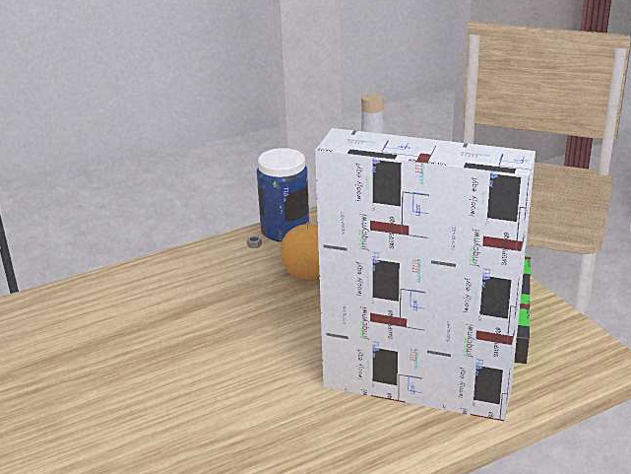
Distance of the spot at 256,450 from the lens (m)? 1.016 meters
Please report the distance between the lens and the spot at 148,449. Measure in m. 1.024 meters
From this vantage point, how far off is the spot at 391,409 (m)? 1.065 meters
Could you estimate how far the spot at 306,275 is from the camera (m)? 1.271 meters
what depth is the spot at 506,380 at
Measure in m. 1.011 meters
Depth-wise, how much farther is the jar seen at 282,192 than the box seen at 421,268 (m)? 0.368 meters
